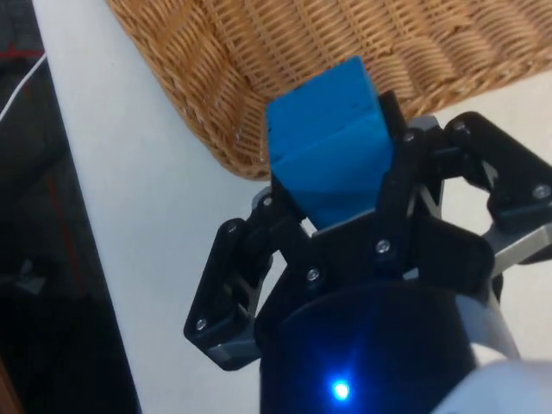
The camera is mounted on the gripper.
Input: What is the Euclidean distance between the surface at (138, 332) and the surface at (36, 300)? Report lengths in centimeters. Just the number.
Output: 135.0
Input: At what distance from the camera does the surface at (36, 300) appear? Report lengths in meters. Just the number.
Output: 1.730
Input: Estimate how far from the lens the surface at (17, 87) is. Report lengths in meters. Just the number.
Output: 1.253
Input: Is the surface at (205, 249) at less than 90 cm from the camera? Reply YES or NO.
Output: YES.
